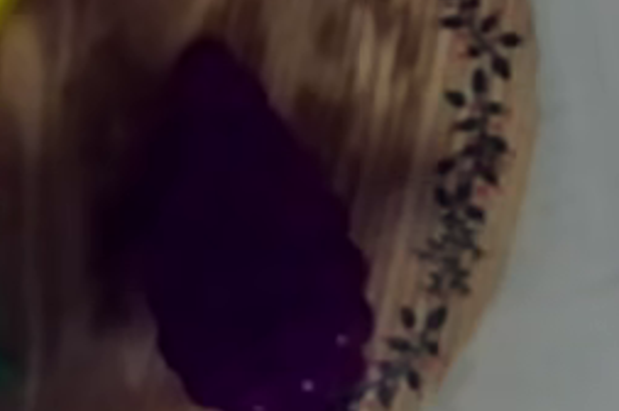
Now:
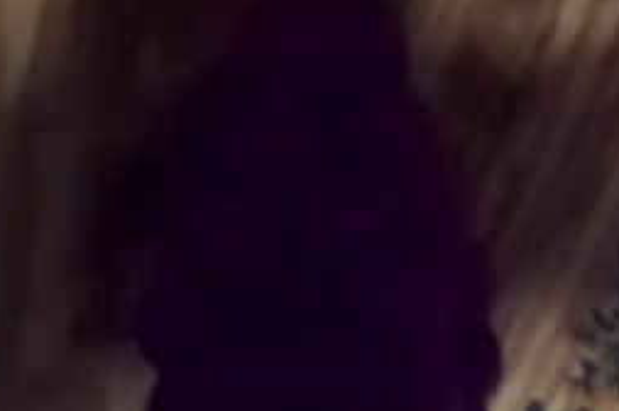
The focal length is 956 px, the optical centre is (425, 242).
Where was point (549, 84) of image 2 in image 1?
[360, 101]
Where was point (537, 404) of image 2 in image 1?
[407, 309]
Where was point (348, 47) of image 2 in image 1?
[231, 92]
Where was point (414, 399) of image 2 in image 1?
[313, 282]
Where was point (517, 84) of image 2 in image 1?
[341, 105]
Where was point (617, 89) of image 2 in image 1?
[404, 93]
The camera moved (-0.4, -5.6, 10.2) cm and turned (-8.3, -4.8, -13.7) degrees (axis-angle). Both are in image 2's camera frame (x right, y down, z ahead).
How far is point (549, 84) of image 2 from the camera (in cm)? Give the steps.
In image 1: (360, 101)
Lens distortion: small
With the camera's turn undone = (360, 101) rotated by (8.3, 4.8, 13.7) degrees = (492, -45)
Shift in y = -45 − 84 = -129 px
Pixels from centre = -45 − 242 = -287 px
Depth = (focal length × move down − pixels from centre × move ahead) / shift = (956 × (-5.6) − (-287) × 10.2) / (-129) = (-5353.6 − (-2927.4)) / (-129) = -2426.2 / (-129) = 18.8 cm
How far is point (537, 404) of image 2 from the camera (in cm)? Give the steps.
In image 1: (407, 309)
Lens distortion: small
With the camera's turn undone = (407, 309) rotated by (8.3, 4.8, 13.7) degrees = (488, 175)
Shift in y = 175 − 404 = -229 px
Pixels from centre = 175 − 242 = -67 px
Depth = (focal length × move down − pixels from centre × move ahead) / shift = (956 × (-5.6) − (-67) × 10.2) / (-229) = (-5353.6 − (-683.4)) / (-229) = -4670.2 / (-229) = 20.4 cm
